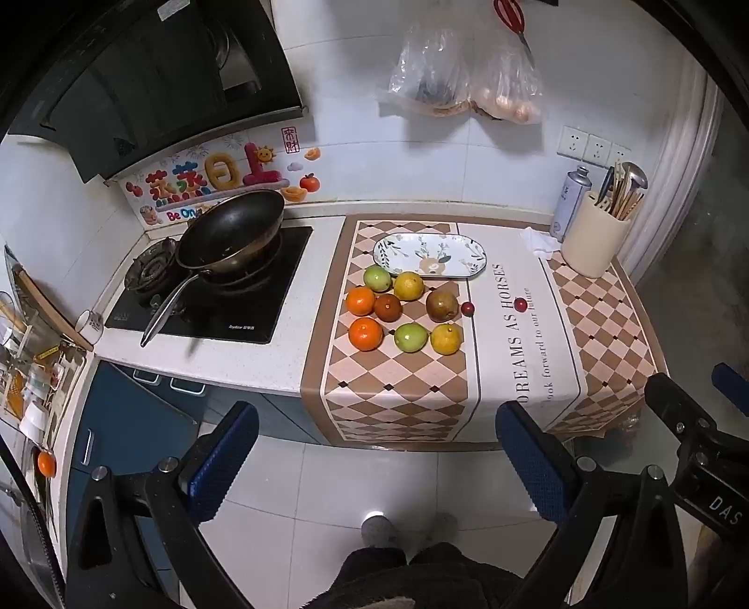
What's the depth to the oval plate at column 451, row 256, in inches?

27in, roughly.

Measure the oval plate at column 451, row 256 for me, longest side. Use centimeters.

Roughly 28cm at its longest.

